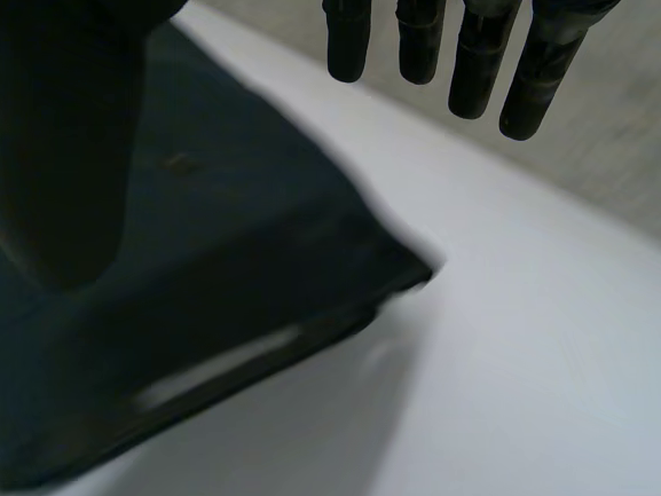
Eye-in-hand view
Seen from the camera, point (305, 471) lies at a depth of 11.9 in.
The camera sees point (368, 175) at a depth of 21.0 in.
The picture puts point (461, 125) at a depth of 26.3 in.
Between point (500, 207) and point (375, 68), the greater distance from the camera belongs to point (375, 68).
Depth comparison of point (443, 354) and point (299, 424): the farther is point (443, 354).
